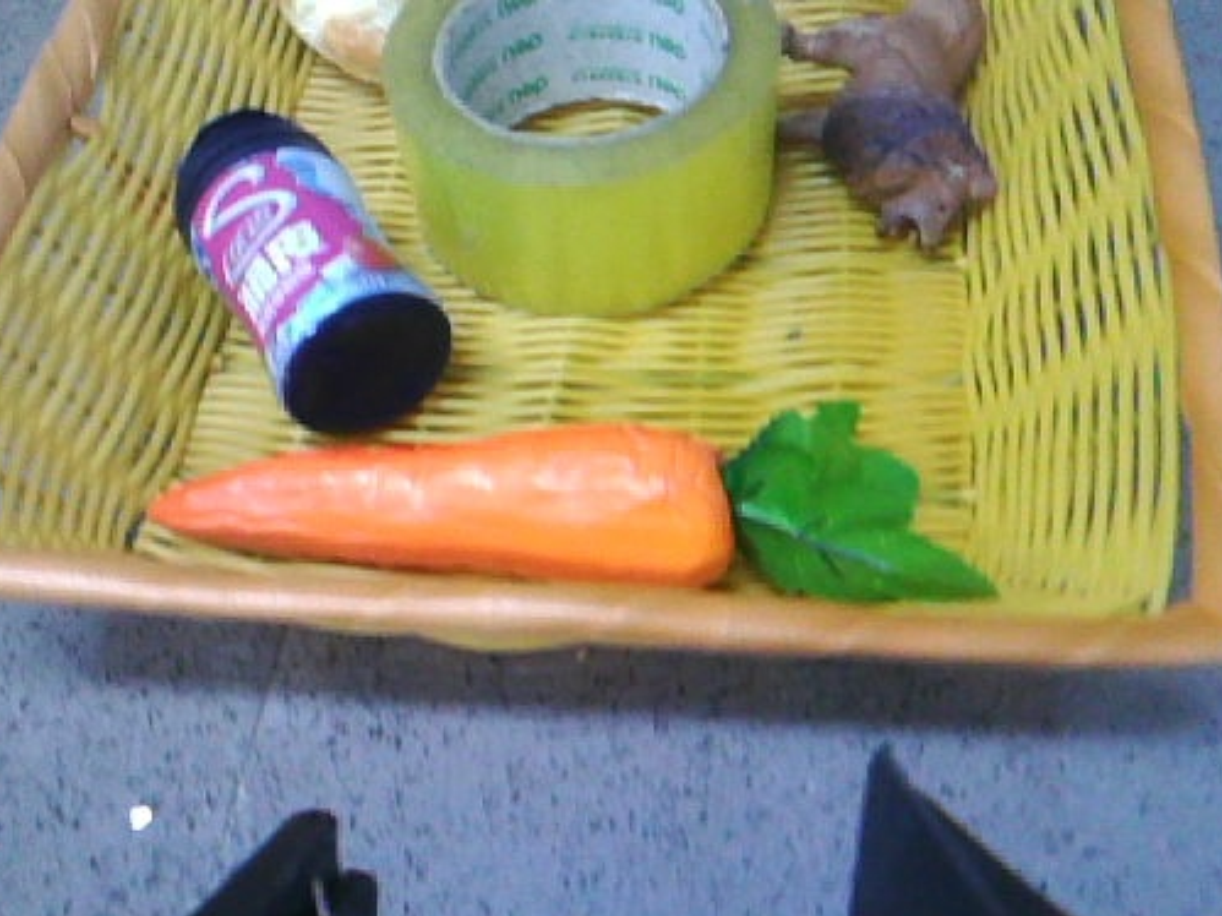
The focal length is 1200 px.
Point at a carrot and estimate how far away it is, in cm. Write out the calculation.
Location: (559, 500)
Endpoints: (191, 480), (729, 509)
Apparent size = sqrt((729 - 191)^2 + (509 - 480)^2) = 539 px
True size ≈ 12.9 cm
Distance = focal length * true size / apparent size = 1200 * 12.9 / 539 = 28.7 cm
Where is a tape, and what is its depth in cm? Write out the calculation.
Location: (615, 221)
Endpoints: (402, 157), (772, 157)
Apparent size = 772 - 402 = 370 px
True size ≈ 10.3 cm
Distance = focal length * true size / apparent size = 1200 * 10.3 / 370 = 33.4 cm
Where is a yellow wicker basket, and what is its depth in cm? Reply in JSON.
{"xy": [1044, 366], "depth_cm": 30.9}
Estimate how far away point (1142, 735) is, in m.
0.289
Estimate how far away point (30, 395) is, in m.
0.287
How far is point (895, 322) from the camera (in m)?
0.349
